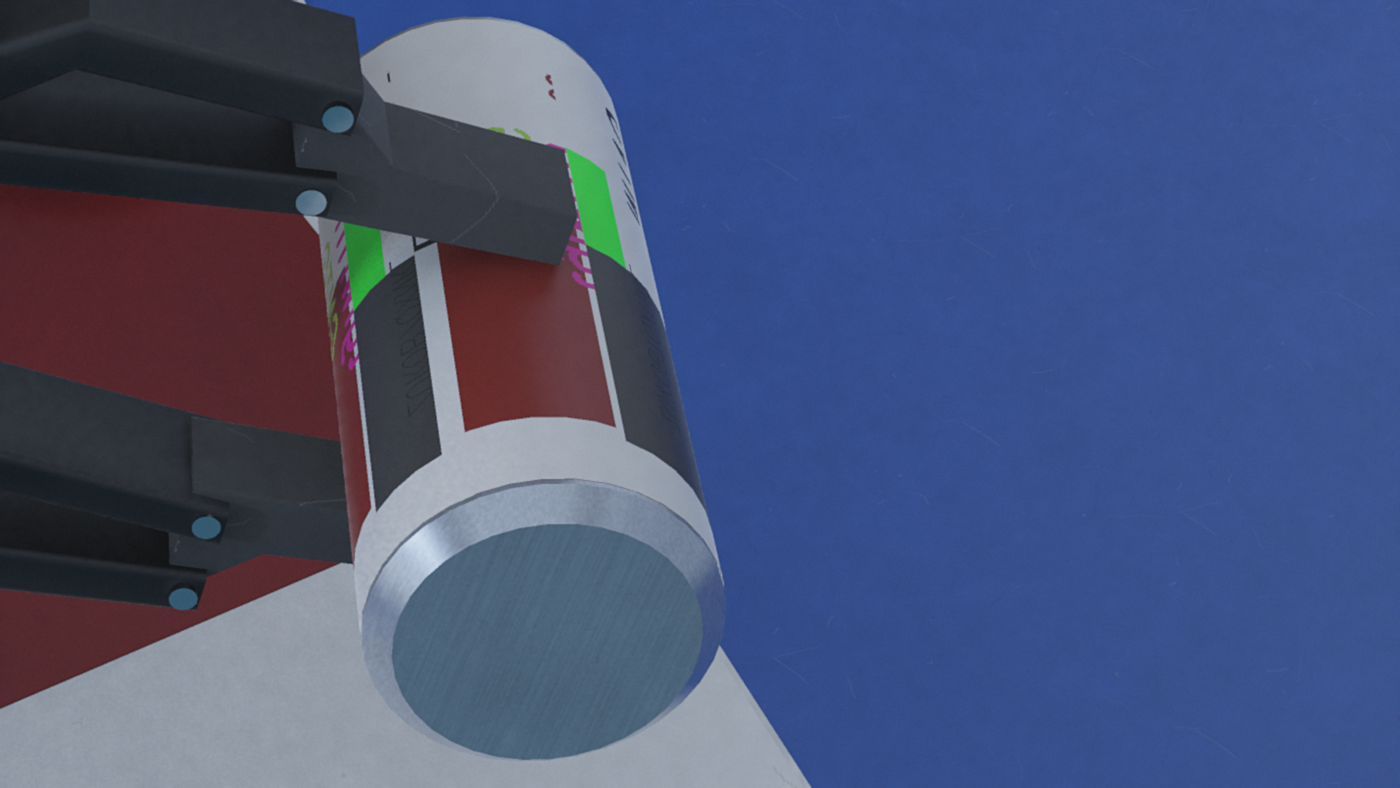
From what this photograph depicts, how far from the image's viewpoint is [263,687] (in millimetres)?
644

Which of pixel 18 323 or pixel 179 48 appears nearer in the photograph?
pixel 179 48

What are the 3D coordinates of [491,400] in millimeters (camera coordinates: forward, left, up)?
(511, 30, -1)

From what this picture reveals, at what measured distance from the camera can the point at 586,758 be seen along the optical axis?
63.3 cm

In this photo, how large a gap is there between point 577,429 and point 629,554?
2.0cm

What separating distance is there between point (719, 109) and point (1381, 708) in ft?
1.651

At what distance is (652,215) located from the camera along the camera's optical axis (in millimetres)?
1797

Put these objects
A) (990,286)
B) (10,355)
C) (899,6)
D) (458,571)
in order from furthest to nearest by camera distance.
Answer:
(899,6), (990,286), (10,355), (458,571)

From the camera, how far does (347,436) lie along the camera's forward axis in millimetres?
536

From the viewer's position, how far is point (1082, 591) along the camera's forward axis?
1615mm

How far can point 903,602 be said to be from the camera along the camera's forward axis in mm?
1609

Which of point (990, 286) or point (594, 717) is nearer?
point (594, 717)

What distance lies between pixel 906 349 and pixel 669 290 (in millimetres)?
123

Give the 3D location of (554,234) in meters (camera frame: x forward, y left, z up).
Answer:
(0.535, 0.022, 0.024)

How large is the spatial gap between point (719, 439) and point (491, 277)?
3.771 feet

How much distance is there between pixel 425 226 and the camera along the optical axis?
0.531 metres

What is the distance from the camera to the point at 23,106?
0.517 m

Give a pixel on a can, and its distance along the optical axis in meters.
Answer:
[518, 436], 0.504 meters
